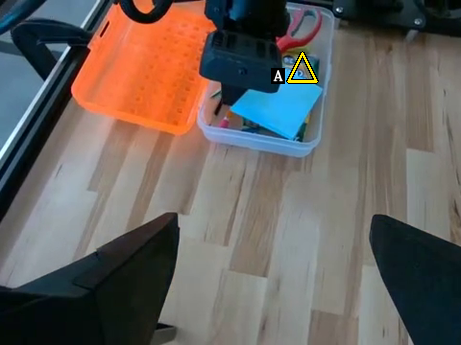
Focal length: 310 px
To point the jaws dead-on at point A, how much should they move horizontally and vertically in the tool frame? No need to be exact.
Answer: Right: 47 millimetres, up: 50 millimetres
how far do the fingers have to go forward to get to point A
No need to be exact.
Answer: Approximately 305 millimetres
